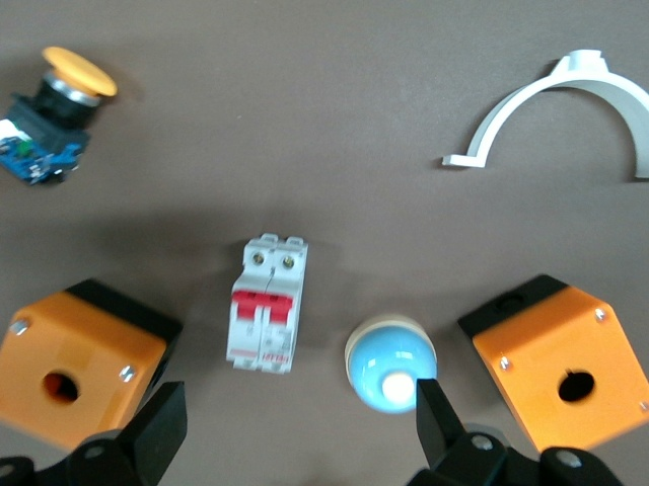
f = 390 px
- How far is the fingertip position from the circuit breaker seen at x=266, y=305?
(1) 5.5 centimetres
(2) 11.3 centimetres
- (1)
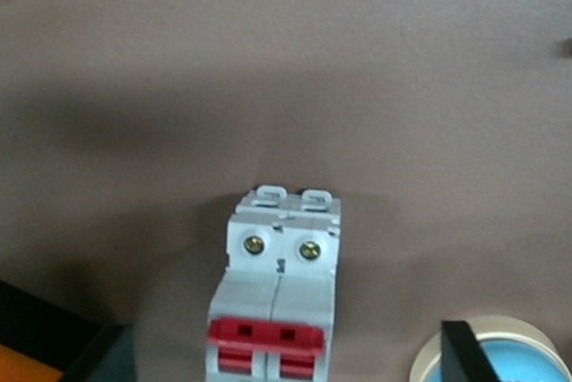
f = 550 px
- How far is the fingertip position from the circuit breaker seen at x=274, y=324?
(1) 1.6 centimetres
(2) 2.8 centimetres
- (1)
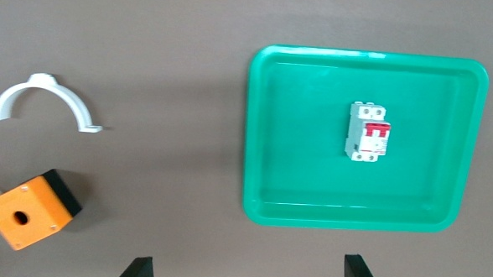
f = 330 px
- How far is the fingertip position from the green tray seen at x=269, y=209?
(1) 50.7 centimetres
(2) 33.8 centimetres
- (2)
